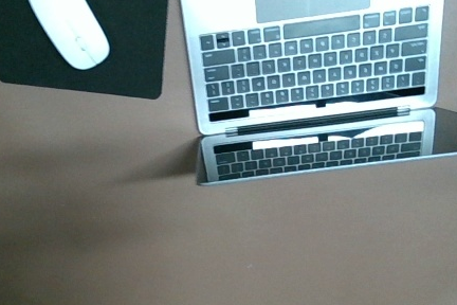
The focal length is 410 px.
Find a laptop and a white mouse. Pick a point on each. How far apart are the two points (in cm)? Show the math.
Laptop: pixel (317, 46), depth ≈ 48.9 cm
White mouse: pixel (68, 32), depth ≈ 46.7 cm
Offset in the image plane ≈ 29.2 cm
Depth offset = 48.9 − 46.7 = 2.2 cm
Total distance = √(offset in the image plane² + depth offset²) = √(29.2² + 2.2²) = 29.3 cm
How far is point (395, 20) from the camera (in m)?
0.48
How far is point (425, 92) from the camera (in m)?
0.51
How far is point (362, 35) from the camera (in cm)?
48.6
